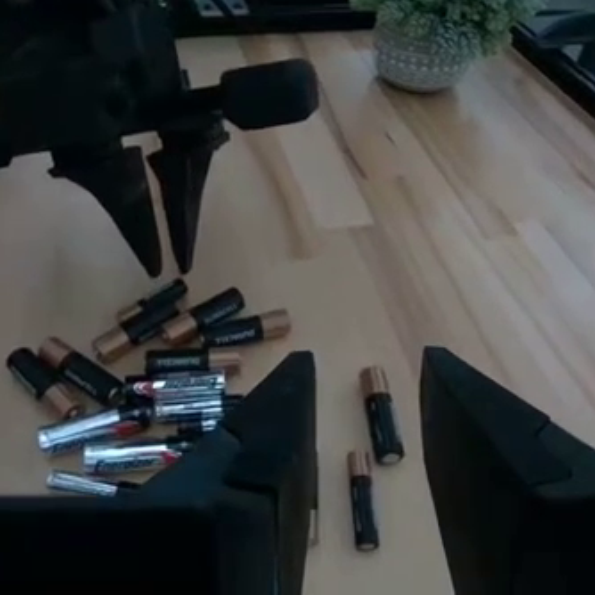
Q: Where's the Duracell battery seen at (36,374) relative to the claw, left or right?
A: Left
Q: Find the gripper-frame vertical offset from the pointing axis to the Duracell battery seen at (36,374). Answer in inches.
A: 3.5 in down
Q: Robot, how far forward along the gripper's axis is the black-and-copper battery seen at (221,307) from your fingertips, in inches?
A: About 7.9 in
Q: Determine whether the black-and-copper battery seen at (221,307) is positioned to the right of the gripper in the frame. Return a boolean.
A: False
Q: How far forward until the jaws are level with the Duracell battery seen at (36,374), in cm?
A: About 15.2 cm
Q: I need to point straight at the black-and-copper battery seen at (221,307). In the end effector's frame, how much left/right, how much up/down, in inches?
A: 2.2 in left, 2.9 in down
